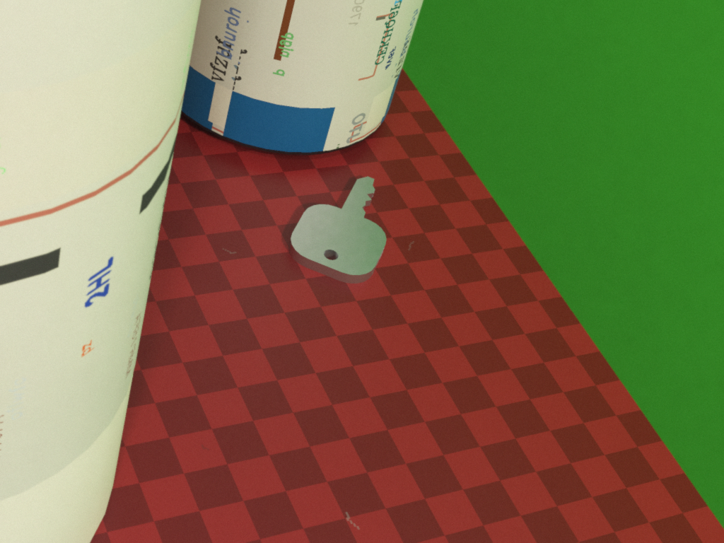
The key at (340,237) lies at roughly 36 centimetres from the camera.
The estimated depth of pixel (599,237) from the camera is 59 centimetres.
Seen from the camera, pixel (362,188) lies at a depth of 38 centimetres.
